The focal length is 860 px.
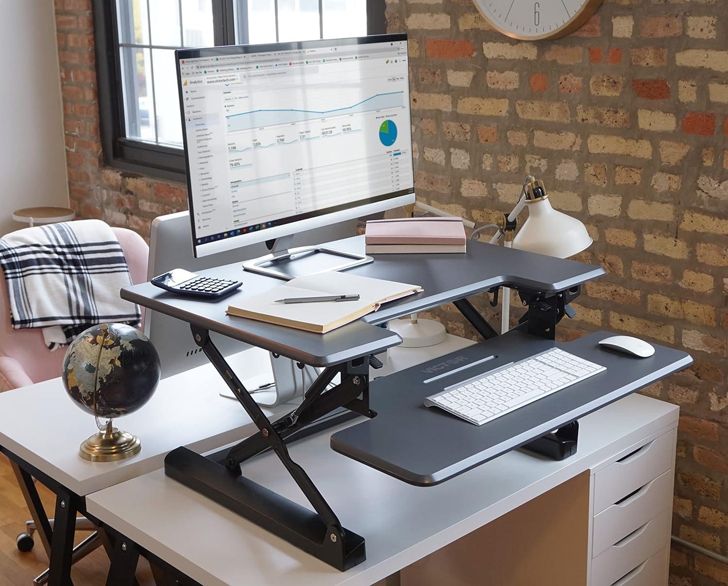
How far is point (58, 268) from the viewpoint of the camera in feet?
8.90

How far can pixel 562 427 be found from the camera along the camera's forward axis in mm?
1595

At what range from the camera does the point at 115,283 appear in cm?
278

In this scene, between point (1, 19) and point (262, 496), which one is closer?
point (262, 496)

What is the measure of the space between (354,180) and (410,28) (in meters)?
0.79

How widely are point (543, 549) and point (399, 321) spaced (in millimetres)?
813

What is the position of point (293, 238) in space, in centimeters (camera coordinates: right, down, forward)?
(-16, -12, 194)

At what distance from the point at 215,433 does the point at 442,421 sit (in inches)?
22.6

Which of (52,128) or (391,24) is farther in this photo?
(52,128)

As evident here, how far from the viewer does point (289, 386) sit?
1.87 m

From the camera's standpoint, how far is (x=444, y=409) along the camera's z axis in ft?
4.62

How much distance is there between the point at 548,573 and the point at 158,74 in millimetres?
2628

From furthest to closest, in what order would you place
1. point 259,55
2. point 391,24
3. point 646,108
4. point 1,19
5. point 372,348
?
1. point 1,19
2. point 391,24
3. point 646,108
4. point 259,55
5. point 372,348

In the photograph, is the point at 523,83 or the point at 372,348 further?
the point at 523,83

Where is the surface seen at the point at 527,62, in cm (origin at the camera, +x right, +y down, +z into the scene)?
(41, -58, 217)

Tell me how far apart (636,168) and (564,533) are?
2.82 feet

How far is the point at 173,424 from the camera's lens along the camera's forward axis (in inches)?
70.8

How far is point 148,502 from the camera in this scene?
1515mm

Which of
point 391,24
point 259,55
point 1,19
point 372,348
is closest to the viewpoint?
point 372,348

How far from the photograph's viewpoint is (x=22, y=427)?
177cm

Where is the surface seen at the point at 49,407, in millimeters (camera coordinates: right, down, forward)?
(-681, 248, 1863)

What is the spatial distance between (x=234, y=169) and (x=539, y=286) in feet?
2.02

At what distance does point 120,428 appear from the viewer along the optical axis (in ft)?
5.82
